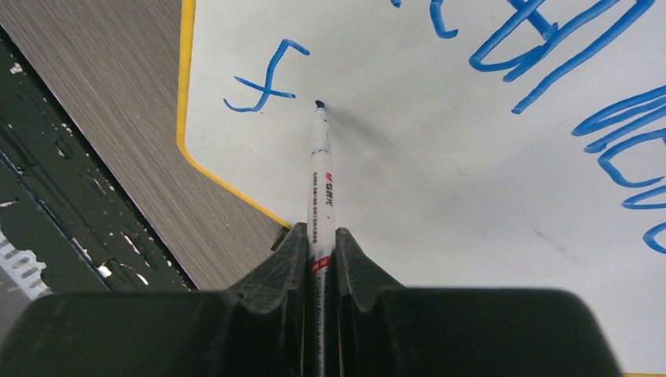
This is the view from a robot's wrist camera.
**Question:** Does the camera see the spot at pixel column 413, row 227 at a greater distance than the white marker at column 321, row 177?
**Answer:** yes

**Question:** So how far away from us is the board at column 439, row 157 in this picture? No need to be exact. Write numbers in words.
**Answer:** six inches

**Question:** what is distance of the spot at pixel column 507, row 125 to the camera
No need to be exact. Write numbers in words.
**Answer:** five inches

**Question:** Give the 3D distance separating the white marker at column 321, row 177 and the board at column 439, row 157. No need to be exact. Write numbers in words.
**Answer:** two inches

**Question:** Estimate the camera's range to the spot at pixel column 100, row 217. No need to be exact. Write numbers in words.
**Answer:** twelve inches

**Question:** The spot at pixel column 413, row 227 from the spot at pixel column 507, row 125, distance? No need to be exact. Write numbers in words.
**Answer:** four inches

